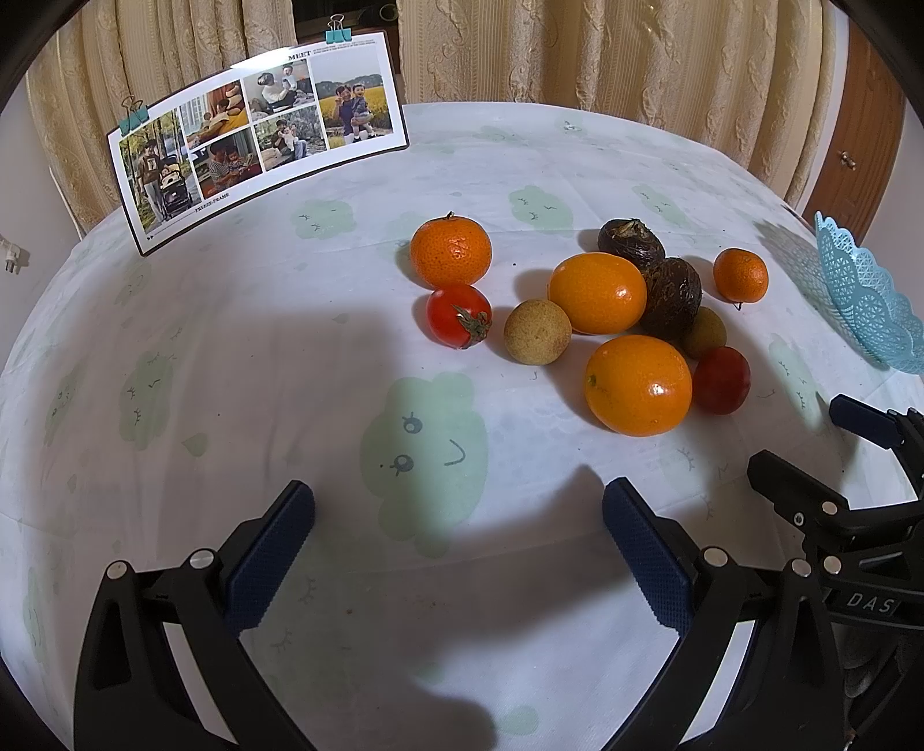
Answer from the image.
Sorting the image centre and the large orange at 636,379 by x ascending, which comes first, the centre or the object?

The centre.

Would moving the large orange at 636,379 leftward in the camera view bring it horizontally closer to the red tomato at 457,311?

Yes.

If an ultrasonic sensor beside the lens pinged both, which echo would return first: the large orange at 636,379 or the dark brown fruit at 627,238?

The large orange.

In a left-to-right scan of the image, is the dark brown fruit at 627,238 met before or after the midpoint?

After.

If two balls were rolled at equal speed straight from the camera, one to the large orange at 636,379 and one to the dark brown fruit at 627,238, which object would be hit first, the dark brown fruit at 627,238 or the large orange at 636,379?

The large orange.

